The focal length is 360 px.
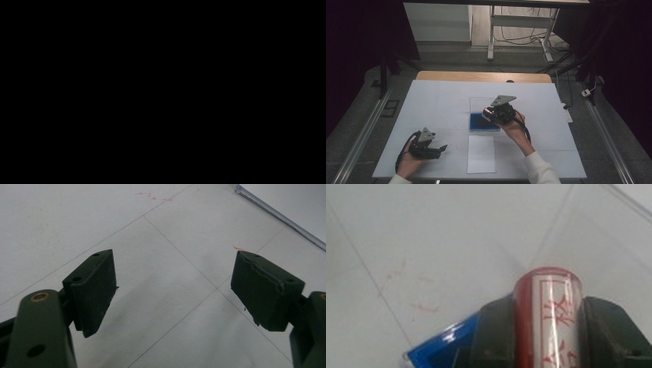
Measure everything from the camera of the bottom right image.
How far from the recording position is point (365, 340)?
224mm

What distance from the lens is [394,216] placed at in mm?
295

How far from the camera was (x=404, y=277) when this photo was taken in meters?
0.255

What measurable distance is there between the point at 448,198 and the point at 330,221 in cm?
9.3

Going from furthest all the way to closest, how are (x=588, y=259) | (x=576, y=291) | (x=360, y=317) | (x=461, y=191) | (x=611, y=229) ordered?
(x=461, y=191)
(x=360, y=317)
(x=588, y=259)
(x=611, y=229)
(x=576, y=291)

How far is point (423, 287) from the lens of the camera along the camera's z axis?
0.820ft

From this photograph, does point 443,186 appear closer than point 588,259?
No

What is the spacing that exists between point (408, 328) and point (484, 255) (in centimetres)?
7.8

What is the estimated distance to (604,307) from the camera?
0.310ft

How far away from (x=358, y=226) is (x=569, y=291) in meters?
0.229

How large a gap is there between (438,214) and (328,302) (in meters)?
0.107

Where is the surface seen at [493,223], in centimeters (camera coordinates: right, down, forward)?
(0.4, -4.1, 29.1)

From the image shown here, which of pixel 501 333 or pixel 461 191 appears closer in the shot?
pixel 501 333

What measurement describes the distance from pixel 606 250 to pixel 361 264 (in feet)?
0.550

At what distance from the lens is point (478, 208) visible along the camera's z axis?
0.303 meters

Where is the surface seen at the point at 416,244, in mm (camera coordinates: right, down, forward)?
(-53, -23, 276)

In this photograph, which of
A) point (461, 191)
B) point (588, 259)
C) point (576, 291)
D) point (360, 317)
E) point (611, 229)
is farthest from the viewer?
point (461, 191)

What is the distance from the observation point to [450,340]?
20.4 centimetres

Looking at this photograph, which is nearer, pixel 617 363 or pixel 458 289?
pixel 617 363

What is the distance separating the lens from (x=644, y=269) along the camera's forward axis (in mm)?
188

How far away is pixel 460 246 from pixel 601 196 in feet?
0.403

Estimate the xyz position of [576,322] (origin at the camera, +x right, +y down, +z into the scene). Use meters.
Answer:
(0.023, 0.012, 0.093)

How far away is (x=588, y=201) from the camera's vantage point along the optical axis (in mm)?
189
